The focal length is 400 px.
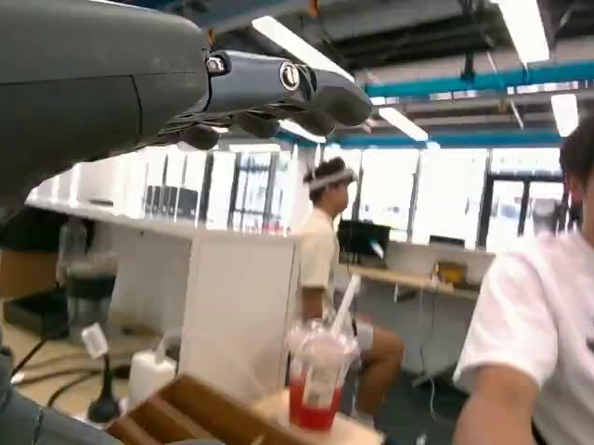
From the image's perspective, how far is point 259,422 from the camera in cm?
28.0

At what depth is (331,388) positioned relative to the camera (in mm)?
472

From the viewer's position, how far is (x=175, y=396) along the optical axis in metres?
0.31

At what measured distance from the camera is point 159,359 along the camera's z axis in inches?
17.03
